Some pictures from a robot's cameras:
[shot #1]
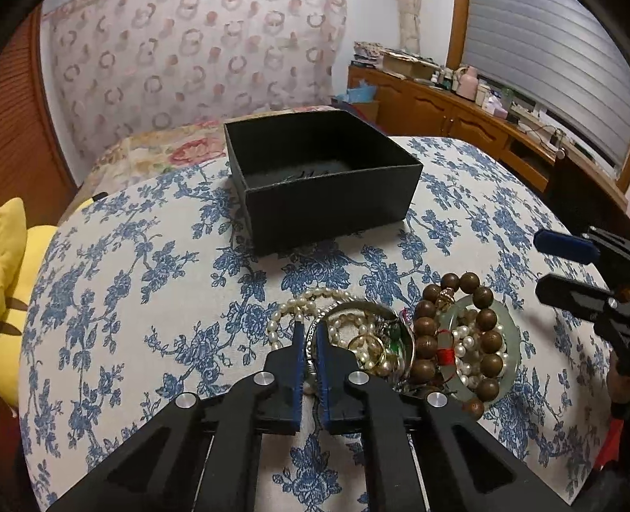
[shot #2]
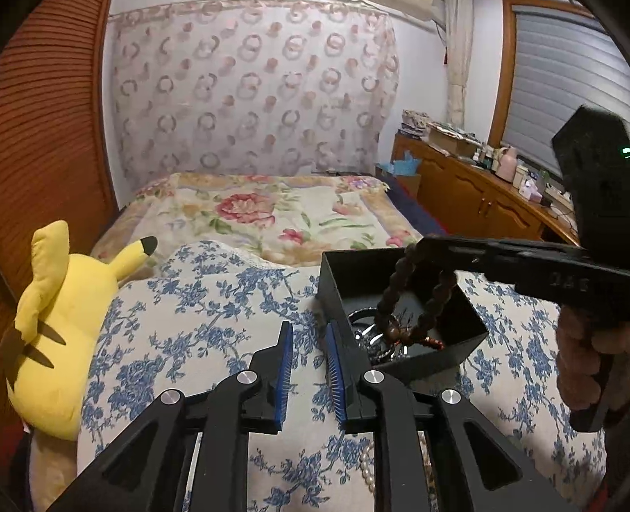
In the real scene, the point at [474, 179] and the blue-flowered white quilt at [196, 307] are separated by one hundred sixty-six centimetres, point to point.
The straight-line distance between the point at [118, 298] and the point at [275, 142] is one hundred eighty-eight centimetres.
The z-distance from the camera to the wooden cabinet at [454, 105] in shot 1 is one hundred ten centimetres.
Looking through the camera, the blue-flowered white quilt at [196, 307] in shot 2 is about twenty-four centimetres away.
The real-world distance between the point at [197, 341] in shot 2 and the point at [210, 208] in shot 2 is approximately ninety centimetres.
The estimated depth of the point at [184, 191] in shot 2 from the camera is one hundred five centimetres.
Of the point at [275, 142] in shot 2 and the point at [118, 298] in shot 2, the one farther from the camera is the point at [275, 142] in shot 2.
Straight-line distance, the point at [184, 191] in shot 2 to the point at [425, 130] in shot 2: one hundred eighty-one centimetres.
